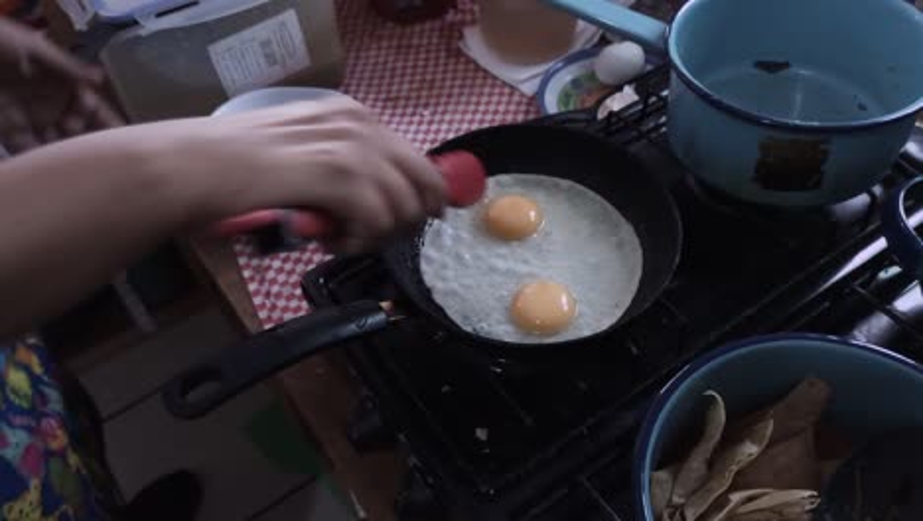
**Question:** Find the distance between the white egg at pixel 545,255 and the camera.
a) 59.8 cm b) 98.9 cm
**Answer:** b

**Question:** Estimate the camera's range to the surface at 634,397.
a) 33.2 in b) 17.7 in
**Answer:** a

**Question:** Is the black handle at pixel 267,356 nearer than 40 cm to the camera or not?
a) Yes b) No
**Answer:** b

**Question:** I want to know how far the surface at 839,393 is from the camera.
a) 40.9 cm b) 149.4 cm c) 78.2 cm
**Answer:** c

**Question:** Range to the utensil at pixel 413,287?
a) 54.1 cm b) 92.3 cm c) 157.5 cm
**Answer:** b

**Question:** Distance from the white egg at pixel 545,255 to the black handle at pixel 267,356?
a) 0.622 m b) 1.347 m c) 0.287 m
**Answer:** c

